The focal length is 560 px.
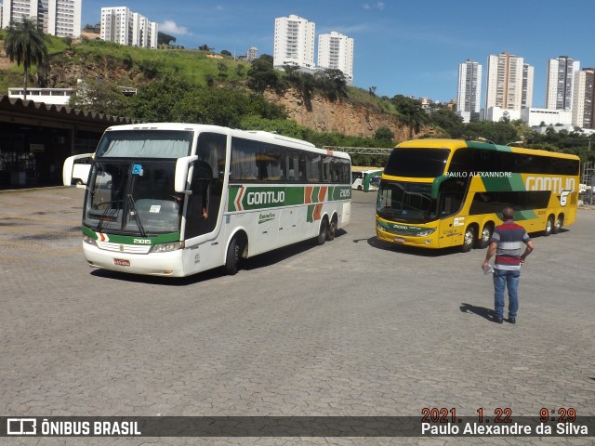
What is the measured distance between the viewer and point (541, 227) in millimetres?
24734

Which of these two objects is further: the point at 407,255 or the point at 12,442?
the point at 407,255

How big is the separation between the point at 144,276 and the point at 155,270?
1466 mm

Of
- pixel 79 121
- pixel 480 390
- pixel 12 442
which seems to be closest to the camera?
pixel 12 442

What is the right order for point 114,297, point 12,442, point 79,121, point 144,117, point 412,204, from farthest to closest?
point 144,117 → point 79,121 → point 412,204 → point 114,297 → point 12,442

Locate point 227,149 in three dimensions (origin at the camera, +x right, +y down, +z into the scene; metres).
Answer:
(-1.53, -1.62, 12.33)

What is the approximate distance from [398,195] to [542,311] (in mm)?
8929

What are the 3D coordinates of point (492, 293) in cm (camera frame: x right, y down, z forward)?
(406, 146, 1177)

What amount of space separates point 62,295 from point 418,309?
6.13 metres

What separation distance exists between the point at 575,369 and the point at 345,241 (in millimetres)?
14875

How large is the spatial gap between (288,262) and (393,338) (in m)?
8.33

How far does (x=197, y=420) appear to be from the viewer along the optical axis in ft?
15.8

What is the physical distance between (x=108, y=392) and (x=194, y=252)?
19.5ft

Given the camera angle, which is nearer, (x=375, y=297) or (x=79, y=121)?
(x=375, y=297)

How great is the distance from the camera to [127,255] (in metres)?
10.8

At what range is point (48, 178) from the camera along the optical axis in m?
40.1

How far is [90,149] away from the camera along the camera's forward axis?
4144cm

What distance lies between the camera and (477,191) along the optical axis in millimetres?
19312

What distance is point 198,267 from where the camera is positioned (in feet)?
37.4

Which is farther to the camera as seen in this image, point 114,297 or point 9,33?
point 9,33

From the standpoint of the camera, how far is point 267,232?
1474 cm

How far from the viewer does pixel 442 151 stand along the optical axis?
18125mm

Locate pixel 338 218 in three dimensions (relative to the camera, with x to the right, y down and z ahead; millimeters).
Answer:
(1574, -159, 21453)
